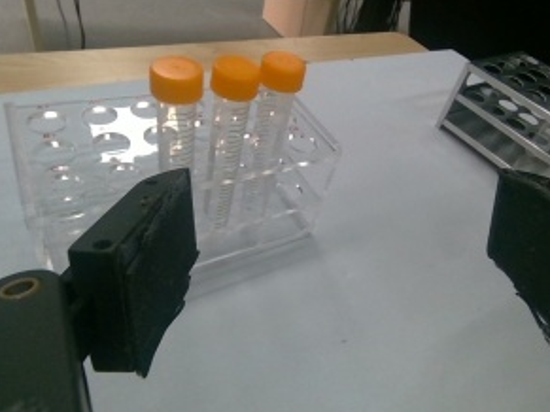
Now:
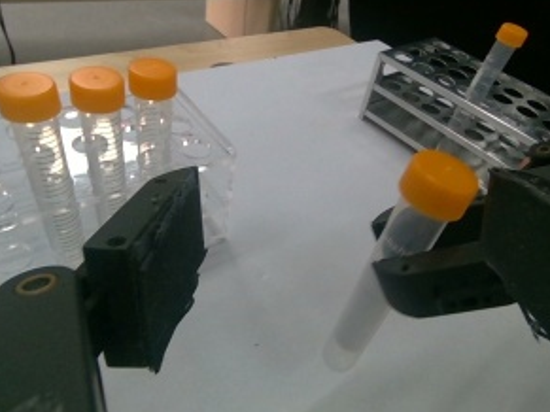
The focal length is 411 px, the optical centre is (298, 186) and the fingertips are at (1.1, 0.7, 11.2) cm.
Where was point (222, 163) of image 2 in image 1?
[324, 159]
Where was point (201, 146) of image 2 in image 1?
[305, 141]
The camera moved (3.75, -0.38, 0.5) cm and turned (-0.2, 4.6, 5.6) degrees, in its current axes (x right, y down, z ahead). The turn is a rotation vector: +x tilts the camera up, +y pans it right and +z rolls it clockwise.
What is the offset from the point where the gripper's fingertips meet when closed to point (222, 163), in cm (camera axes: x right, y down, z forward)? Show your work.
Same point in image 1: (324, 159)
Lens distortion: small
With the camera's turn undone = (324, 159) rotated by (0.2, -4.6, -5.6) degrees = (288, 157)
Parallax in x = 288 - 222 = 66 px
Pixels from centre = 288 - 298 = -10 px
Depth = (focal length × move right - pixels from centre × move ahead) / parallax = (411 × 3.75 - (-10) × 0.5) / 66 = (1541.25 - (-5)) / 66 = 1546.25 / 66 = 23.4 cm
Right of the camera = (x - centre x) × depth / focal length = (222 - 298) × 23.4 / 411 = -4.3 cm
Down from the camera = (y - centre y) × depth / focal length = (163 - 186) × 23.4 / 411 = -1.3 cm
From the fingertips = (right, down, depth) - fingertips = (-4.3, -1.3, 23.4) - (1.1, 0.7, 11.2) = (-5.4, -2.0, 12.2) cm
Between the fingers? no
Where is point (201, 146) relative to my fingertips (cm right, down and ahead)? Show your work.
Same point in image 1: (305, 141)
Lens distortion: small
With the camera's turn undone = (305, 141) rotated by (0.2, -4.6, -5.6) degrees = (268, 141)
Parallax in x = 268 - 201 = 67 px
Pixels from centre = 268 - 298 = -30 px
Depth = (focal length × move right - pixels from centre × move ahead) / parallax = (411 × 3.75 - (-30) × 0.5) / 67 = (1541.25 - (-15)) / 67 = 1556.25 / 67 = 23.2 cm
Right of the camera = (x - centre x) × depth / focal length = (201 - 298) × 23.2 / 411 = -5.5 cm
Down from the camera = (y - centre y) × depth / focal length = (146 - 186) × 23.2 / 411 = -2.3 cm
From the fingertips = (right, down, depth) - fingertips = (-5.5, -2.3, 23.2) - (1.1, 0.7, 11.2) = (-6.6, -3.0, 12.0) cm
Between the fingers? no
